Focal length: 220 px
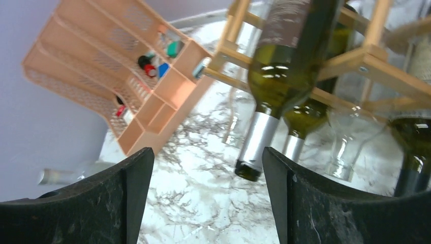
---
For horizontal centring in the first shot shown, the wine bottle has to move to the left.
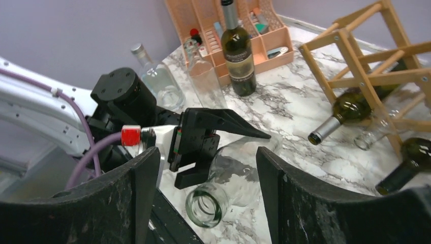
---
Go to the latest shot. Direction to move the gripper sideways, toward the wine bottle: right.
